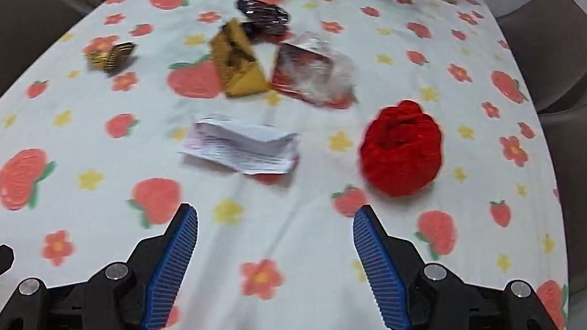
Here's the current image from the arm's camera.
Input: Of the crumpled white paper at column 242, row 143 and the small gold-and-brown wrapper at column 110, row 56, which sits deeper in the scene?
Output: the small gold-and-brown wrapper
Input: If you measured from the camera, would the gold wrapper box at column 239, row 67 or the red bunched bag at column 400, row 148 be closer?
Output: the red bunched bag
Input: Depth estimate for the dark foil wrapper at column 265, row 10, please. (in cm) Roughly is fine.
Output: 42 centimeters
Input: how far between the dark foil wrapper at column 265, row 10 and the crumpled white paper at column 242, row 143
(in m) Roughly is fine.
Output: 0.23 meters
